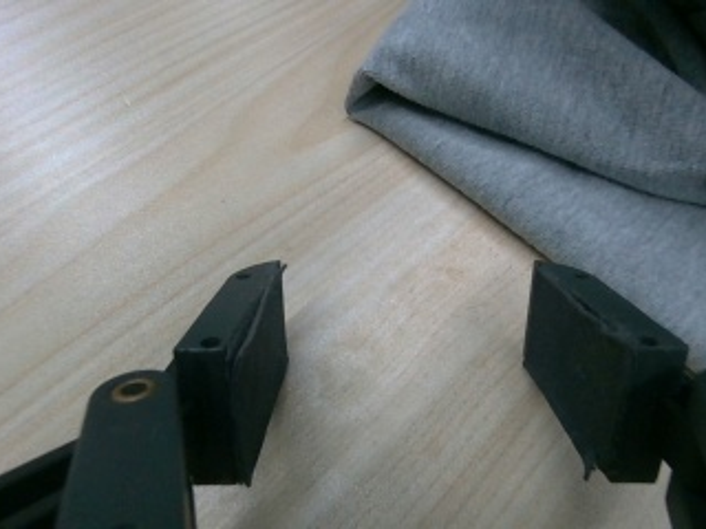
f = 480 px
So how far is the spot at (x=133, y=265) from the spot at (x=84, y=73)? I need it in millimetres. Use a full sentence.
distance from the spot at (x=133, y=265) to the spot at (x=84, y=73) is roughly 84 millimetres

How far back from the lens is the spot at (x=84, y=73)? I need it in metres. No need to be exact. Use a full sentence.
The spot at (x=84, y=73) has a depth from the camera of 0.16 metres.

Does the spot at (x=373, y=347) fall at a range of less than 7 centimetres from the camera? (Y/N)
N

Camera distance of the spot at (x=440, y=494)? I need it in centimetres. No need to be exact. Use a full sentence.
The spot at (x=440, y=494) appears at a camera distance of 9 centimetres.

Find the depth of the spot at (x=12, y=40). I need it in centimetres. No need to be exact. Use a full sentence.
The camera is separated from the spot at (x=12, y=40) by 17 centimetres.

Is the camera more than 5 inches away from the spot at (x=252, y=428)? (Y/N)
N

